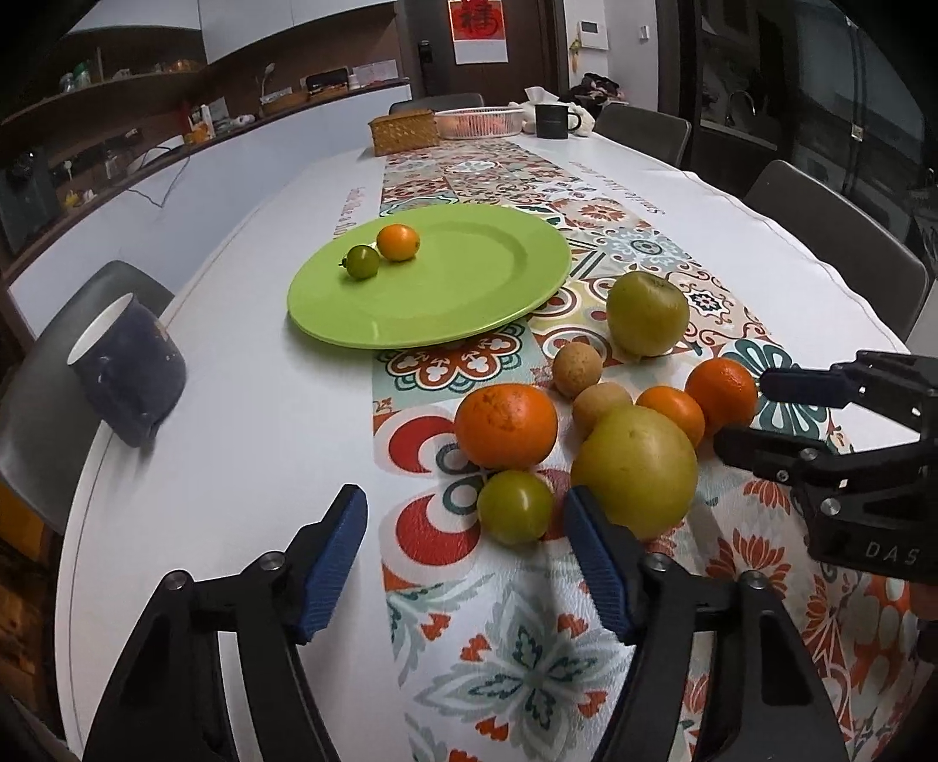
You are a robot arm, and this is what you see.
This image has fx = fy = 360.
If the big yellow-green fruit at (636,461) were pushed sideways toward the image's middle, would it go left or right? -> left
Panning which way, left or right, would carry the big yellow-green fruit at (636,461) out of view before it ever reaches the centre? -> left
